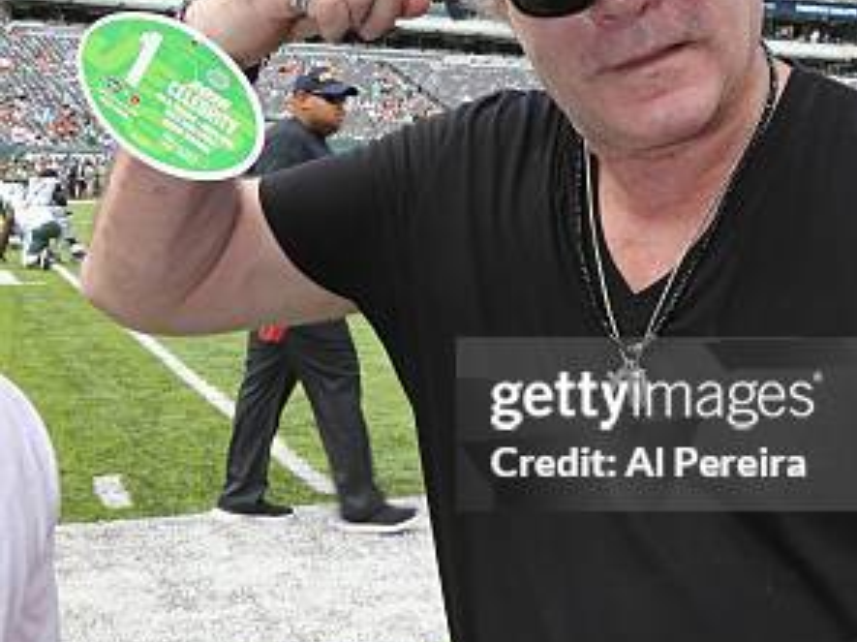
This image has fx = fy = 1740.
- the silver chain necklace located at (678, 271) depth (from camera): 41.6 inches.
